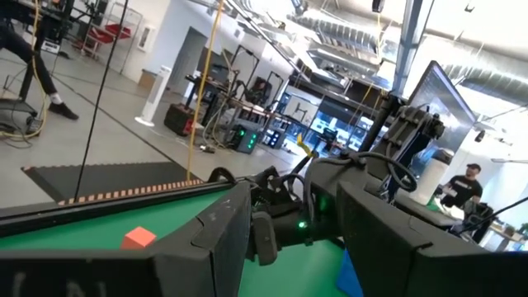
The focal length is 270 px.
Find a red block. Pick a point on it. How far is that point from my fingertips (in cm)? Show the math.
Where the fingertips would meet: at (291, 197), depth ~ 11.0 cm
Red block: at (140, 238), depth ~ 34.8 cm
Forward = object depth - fingertip depth = 34.8 - 11.0 = 23.8 cm
Right of the fingertips ~ -17.5 cm
Down from the fingertips ~ 9.5 cm
Straight-line distance = sqrt(forward**2 + right**2 + down**2) = sqrt(23.8**2 + (-17.5)**2 + 9.5**2) = 31.0 cm
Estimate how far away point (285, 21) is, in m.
4.790
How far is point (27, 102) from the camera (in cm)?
256.8
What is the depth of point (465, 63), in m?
3.332
